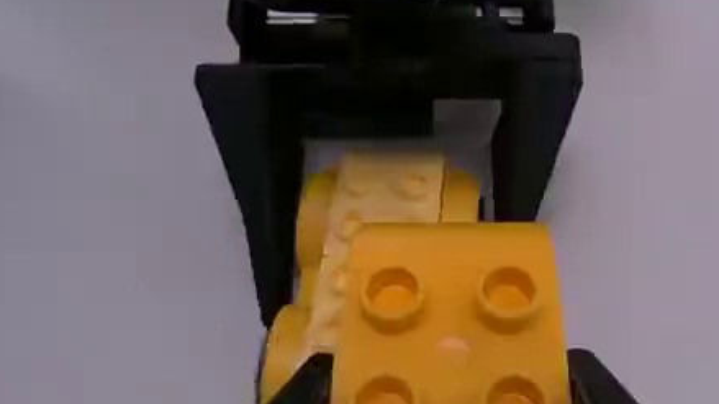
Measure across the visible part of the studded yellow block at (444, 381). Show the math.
True size ≈ 3.0 cm
Edge pixels: (334, 381), (567, 381)
Apparent size = 567 - 334 = 233 px
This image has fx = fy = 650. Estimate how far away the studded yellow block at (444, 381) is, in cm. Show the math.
Depth = focal length · true size / apparent size = 650 · 3.0 / 233 = 8.4 cm
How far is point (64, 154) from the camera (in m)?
0.24
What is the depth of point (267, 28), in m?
0.20
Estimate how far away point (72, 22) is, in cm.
29.1
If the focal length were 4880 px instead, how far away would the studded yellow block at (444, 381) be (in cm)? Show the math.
Depth = focal length · true size / apparent size = 4880 · 3.0 / 233 = 62.8 cm
